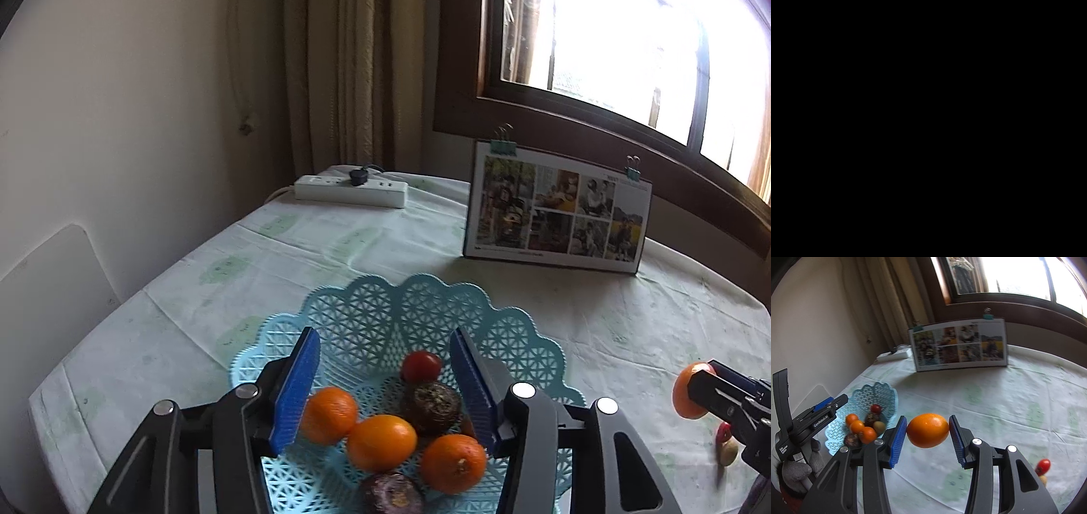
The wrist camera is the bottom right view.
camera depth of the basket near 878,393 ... 30.6 cm
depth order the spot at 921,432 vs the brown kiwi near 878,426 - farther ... the brown kiwi near 878,426
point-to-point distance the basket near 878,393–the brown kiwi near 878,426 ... 11.2 cm
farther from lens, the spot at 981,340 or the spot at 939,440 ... the spot at 981,340
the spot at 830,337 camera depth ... 55.2 cm
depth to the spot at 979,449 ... 6.6 cm
